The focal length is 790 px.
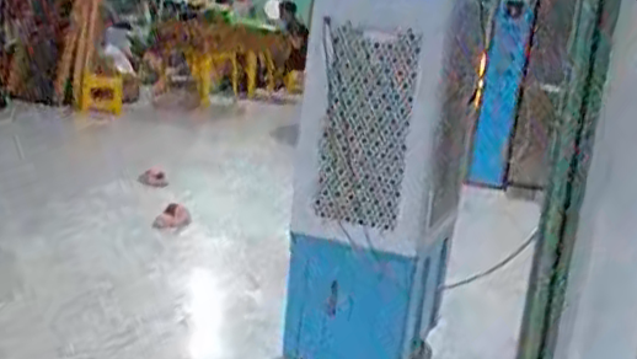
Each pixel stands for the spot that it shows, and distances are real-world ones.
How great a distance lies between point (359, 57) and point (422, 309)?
0.664 metres

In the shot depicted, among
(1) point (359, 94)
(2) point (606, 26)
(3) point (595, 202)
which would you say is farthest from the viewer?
(1) point (359, 94)

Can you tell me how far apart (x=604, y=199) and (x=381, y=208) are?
774mm

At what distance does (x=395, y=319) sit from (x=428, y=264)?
16.2 centimetres

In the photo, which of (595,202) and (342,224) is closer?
(595,202)

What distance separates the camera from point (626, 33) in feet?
3.062

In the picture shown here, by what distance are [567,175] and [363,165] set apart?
740 mm

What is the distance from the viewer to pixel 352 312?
1929 mm

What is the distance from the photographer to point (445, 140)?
5.883ft

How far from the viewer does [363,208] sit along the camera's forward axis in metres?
1.785

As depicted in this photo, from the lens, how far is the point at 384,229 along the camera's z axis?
181.2 centimetres

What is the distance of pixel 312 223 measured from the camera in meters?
1.824

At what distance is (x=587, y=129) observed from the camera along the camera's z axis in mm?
1021

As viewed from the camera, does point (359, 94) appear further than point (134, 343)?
No

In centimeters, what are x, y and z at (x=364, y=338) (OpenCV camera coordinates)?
(11.5, 39.8, 196.6)

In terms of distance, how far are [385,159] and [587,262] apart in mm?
721

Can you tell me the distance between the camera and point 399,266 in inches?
74.22

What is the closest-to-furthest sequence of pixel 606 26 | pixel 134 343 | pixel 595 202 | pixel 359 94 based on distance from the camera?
1. pixel 606 26
2. pixel 595 202
3. pixel 359 94
4. pixel 134 343

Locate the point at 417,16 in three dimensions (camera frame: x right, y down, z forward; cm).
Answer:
(20.4, -33.5, 162.6)

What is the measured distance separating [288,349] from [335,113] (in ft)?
2.104

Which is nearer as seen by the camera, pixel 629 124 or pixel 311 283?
pixel 629 124

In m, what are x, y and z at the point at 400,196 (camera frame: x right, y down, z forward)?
(0.183, 0.037, 1.765)

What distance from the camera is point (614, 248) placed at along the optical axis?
1.056 meters
